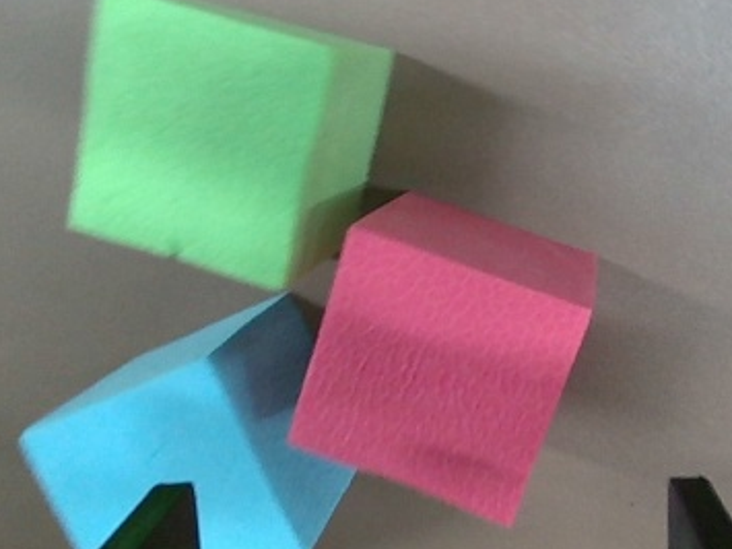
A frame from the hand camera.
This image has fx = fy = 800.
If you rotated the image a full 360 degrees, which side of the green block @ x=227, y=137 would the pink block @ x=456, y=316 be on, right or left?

right

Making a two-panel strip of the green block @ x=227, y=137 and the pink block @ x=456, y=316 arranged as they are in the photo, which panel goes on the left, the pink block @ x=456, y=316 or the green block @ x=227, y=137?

the green block

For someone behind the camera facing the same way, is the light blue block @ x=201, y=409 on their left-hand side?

yes

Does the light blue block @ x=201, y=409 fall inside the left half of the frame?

yes

